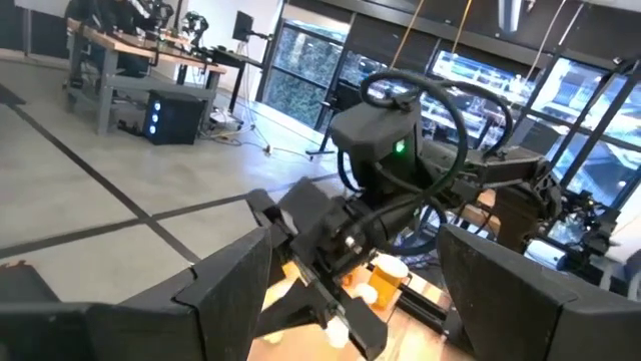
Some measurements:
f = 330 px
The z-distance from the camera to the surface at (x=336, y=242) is 0.24 m.
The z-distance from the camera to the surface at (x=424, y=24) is 4.48 m.
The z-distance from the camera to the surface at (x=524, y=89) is 4.20 m.
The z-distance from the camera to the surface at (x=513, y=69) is 4.23 m.
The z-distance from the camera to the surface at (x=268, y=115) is 5.40 m.
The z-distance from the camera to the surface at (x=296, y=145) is 4.94 m.
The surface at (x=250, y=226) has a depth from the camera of 2.51 m.
